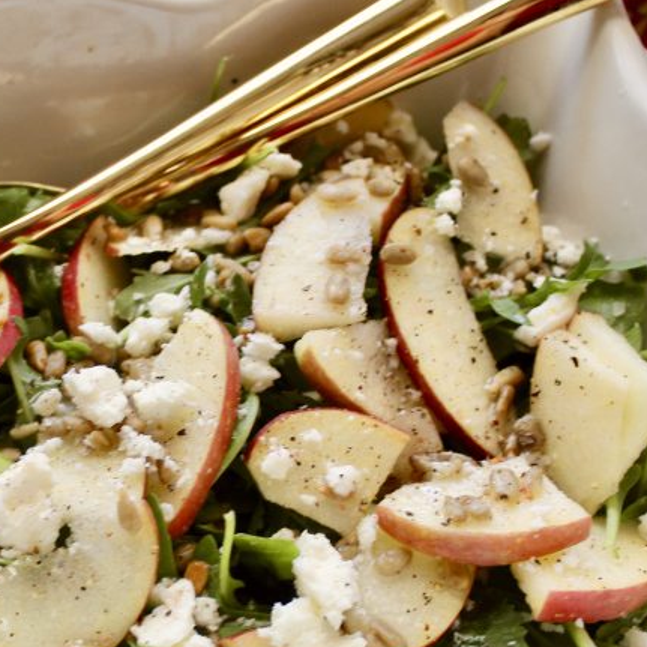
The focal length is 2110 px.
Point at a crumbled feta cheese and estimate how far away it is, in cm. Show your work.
Pixel: (23, 506)
Edges: (20, 550), (26, 452)
Size in pixels = sqrt((26 - 20)**2 + (550 - 452)**2) = 98 px
Actual size ~ 2.1 cm
Distance = focal length * actual size / size in pixels = 2110 * 2.1 / 98 = 45.2 cm
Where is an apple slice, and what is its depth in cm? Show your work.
Pixel: (439, 329)
Edges: (403, 215), (482, 452)
Size in pixels = sqrt((482 - 403)**2 + (452 - 215)**2) = 250 px
Actual size ~ 5.7 cm
Distance = focal length * actual size / size in pixels = 2110 * 5.7 / 250 = 48.1 cm
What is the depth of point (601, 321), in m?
0.478
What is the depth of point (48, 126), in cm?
50.7
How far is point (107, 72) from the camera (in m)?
0.498
